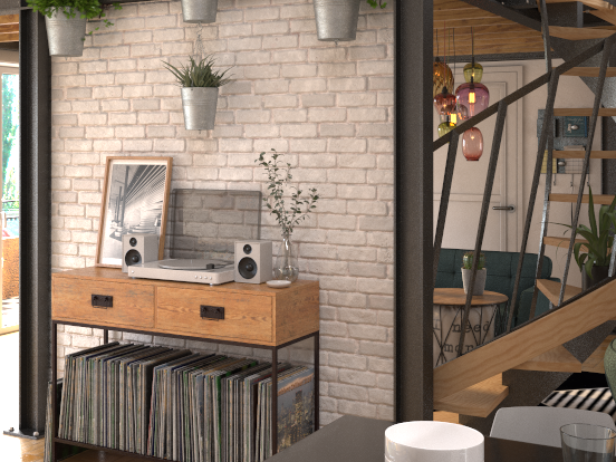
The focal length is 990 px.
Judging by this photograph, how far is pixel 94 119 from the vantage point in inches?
207

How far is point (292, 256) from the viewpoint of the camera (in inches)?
181

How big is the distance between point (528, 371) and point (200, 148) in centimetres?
193

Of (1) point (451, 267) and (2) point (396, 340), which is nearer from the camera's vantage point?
(2) point (396, 340)

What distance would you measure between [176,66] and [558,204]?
16.1 feet

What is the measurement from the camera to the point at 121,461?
199 inches

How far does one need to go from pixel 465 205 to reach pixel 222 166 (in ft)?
15.6

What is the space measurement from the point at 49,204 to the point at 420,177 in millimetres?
2189

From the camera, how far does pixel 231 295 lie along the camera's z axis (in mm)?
4400

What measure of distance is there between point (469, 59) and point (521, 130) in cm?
79

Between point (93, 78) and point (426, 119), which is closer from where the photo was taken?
point (426, 119)

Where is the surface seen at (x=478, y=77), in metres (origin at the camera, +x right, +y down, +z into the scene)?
(1.14, -1.03, 6.65)

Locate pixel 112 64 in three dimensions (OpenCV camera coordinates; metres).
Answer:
(-1.04, -0.89, 5.17)

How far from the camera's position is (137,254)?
16.0ft

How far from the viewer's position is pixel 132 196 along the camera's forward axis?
200 inches

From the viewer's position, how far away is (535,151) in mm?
8958

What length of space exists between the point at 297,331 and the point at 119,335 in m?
1.23

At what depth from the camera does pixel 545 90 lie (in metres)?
8.87

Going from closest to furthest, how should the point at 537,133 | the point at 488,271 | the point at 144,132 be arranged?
the point at 144,132, the point at 488,271, the point at 537,133

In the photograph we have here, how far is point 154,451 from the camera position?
4.67 metres

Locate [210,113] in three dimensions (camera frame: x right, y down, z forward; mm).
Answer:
(-467, -562, 4685)

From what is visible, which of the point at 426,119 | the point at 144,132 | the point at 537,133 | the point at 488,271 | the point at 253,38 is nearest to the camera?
the point at 426,119

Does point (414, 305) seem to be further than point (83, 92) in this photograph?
No
